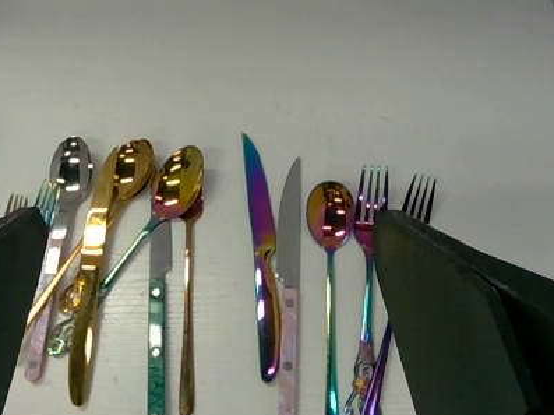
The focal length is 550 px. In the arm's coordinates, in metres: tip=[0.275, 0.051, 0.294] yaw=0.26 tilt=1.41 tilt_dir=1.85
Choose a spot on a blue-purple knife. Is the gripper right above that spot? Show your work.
Blue-purple knife: at (260, 257)
Spot straight below the gripper: (262, 382)
Error right in the image ≈ 0.003 m
Error up in the image ≈ 0.094 m
Image right, in the arm's axes = (cos(yaw), sin(yaw)) = (cos(0.26), sin(0.26)) = (0.966, 0.257)
Image up, in the arm's axes = (-sin(yaw), cos(yaw)) = (-0.257, 0.966)
Move = error right · image right + error up · image up = 0.003 · (0.966, 0.257) + 0.094 · (-0.257, 0.966) = (-0.021, 0.092) m
Target = tip + move = (0.275, 0.051) + (-0.021, 0.092) = (0.254, 0.143) m
Length of the move = √((-0.021)² + 0.092²) = 0.094 m
Lined up (within 0.02 m)? 0.094 ≥ 0.02, so no
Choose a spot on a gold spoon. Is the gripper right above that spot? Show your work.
Gold spoon: at (133, 169)
Spot straight below the gripper: (262, 382)
Error right in the image ≈ -0.103 m
Error up in the image ≈ 0.173 m
Image right, in the arm's axes = (cos(yaw), sin(yaw)) = (cos(0.26), sin(0.26)) = (0.966, 0.257)
Image up, in the arm's axes = (-sin(yaw), cos(yaw)) = (-0.257, 0.966)
Move = error right · image right + error up · image up = -0.103 · (0.966, 0.257) + 0.173 · (-0.257, 0.966) = (-0.144, 0.141) m
Target = tip + move = (0.275, 0.051) + (-0.144, 0.141) = (0.131, 0.192) m
Length of the move = √((-0.144)² + 0.141²) = 0.202 m
Lined up (within 0.02 m)? 0.202 ≥ 0.02, so no
